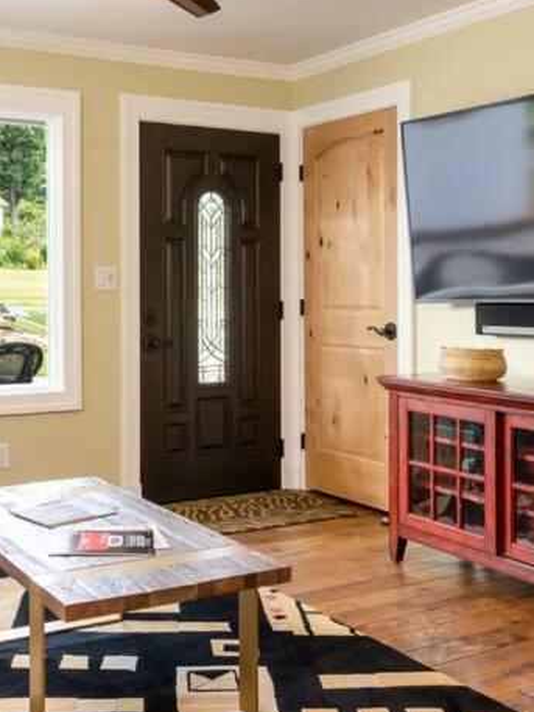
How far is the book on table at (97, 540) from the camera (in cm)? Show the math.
Opposite edges: (53, 542), (156, 542)
Real size ≈ 26.6 cm
Apparent size = 156 - 53 = 103 px
Focal length ≈ 900 px
Distance from the camera = focal length * real size / apparent size = 900 * 26.6 / 103 = 232.4 cm
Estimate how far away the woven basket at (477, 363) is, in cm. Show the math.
Opposite edges: (439, 365), (507, 365)
Real size ≈ 27.2 cm
Apparent size = 507 - 439 = 68 px
Distance from the camera = focal length * real size / apparent size = 900 * 27.2 / 68 = 360.0 cm
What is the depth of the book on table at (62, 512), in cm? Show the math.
Opposite edges: (8, 507), (118, 513)
Real size ≈ 32.4 cm
Apparent size = sqrt((118 - 8)^2 + (513 - 507)^2) = 110 px
Distance from the camera = focal length * real size / apparent size = 900 * 32.4 / 110 = 265.1 cm
